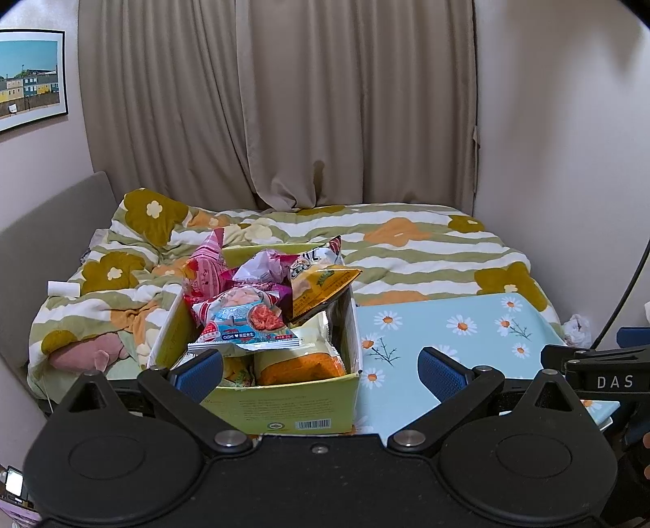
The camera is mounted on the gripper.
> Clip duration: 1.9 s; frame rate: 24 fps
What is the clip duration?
The clip duration is 1.9 s.
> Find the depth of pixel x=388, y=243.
Somewhere near 1163 mm.
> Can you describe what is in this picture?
A black robot gripper faces an open yellow-green box of colourful snack-like packets beside a light-blue daisy-print surface, with a bed with flowery, striped bedding and closed curtains behind.
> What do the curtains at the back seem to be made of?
Woven fabric
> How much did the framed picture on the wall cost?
The photo doesn't show what the framed picture cost, so I can't tell.
